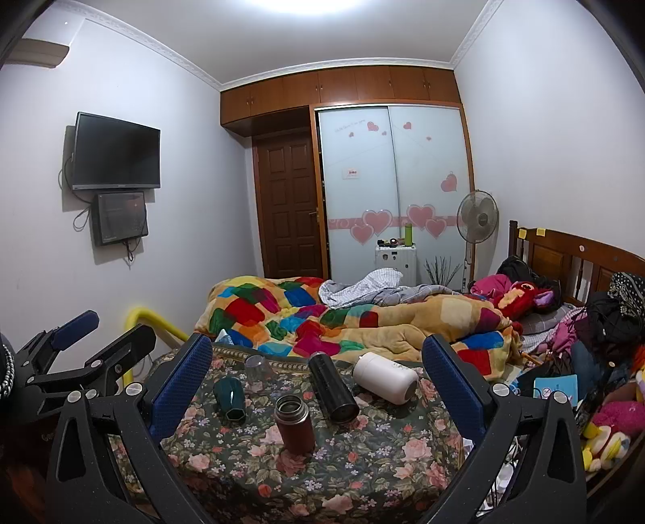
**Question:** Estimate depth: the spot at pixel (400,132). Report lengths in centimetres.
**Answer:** Somewhere near 201.1 centimetres.

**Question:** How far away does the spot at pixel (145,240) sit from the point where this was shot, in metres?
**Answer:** The depth is 1.373 metres.

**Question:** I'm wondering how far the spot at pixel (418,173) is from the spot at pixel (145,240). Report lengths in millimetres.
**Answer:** Somewhere around 2315 millimetres.

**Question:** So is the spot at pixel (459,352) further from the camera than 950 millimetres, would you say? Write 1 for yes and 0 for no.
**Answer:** 0

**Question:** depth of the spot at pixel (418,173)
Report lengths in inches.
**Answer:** The depth is 81.9 inches.

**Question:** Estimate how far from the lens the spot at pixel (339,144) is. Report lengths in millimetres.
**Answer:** Estimated at 2166 millimetres.

